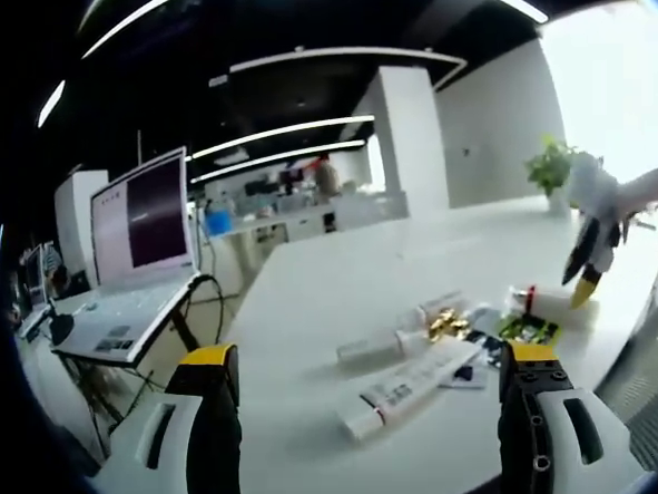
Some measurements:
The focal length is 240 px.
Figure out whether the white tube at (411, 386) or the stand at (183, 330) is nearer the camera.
The white tube.
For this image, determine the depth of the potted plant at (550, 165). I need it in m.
0.655m.
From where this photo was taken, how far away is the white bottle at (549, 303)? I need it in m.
0.217m.
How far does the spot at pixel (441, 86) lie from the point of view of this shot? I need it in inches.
106.1in.
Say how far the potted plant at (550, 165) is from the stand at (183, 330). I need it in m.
1.482m.
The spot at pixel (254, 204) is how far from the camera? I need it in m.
5.216m.
